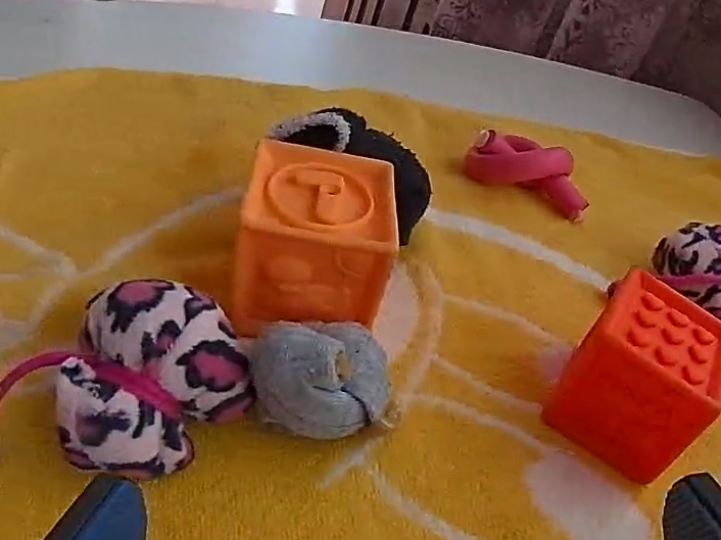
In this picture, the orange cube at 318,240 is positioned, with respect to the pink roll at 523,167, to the left.
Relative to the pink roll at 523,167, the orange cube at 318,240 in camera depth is closer.
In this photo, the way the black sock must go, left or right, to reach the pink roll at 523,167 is right.
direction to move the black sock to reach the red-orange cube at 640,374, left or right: right
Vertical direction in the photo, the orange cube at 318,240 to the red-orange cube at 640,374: down.
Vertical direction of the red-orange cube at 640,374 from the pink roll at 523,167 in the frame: down
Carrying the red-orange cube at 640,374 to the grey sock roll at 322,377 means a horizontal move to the left in the frame.
